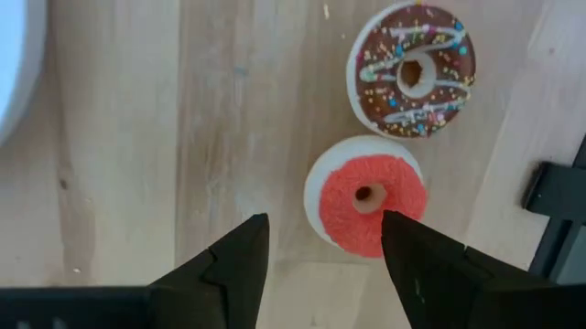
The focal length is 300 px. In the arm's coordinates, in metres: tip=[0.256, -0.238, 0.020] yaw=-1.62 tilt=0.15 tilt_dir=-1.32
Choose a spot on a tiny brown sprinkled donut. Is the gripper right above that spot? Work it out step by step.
Tiny brown sprinkled donut: at (417, 71)
Spot straight below the gripper: (317, 207)
Error right in the image ~ 0.041 m
Error up in the image ~ 0.052 m
Image right, in the arm's axes = (cos(yaw), sin(yaw)) = (cos(-1.62), sin(-1.62)) = (-0.049, -0.999)
Image up, in the arm's axes = (-sin(yaw), cos(yaw)) = (0.999, -0.049)
Move = error right * image right + error up * image up = 0.041 * (-0.049, -0.999) + 0.052 * (0.999, -0.049) = (0.050, -0.044) m
New position = tip + move = (0.256, -0.238) + (0.050, -0.044) = (0.306, -0.282) m
Length of the move = sqrt(0.050**2 + (-0.044)**2) = 0.067 m
Lined up (within 0.02 m)? 0.067 >= 0.02, so no
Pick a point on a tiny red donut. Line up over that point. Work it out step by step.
Tiny red donut: at (366, 194)
Spot straight below the gripper: (317, 207)
Error right in the image ~ 0.022 m
Error up in the image ~ 0.002 m
Image right, in the arm's axes = (cos(yaw), sin(yaw)) = (cos(-1.62), sin(-1.62)) = (-0.049, -0.999)
Image up, in the arm's axes = (-sin(yaw), cos(yaw)) = (0.999, -0.049)
Move = error right * image right + error up * image up = 0.022 * (-0.049, -0.999) + 0.002 * (0.999, -0.049) = (0.001, -0.022) m
New position = tip + move = (0.256, -0.238) + (0.001, -0.022) = (0.257, -0.260) m
Length of the move = sqrt(0.001**2 + (-0.022)**2) = 0.022 m
Already lined up (within 0.02 m)? 0.022 >= 0.02, so no
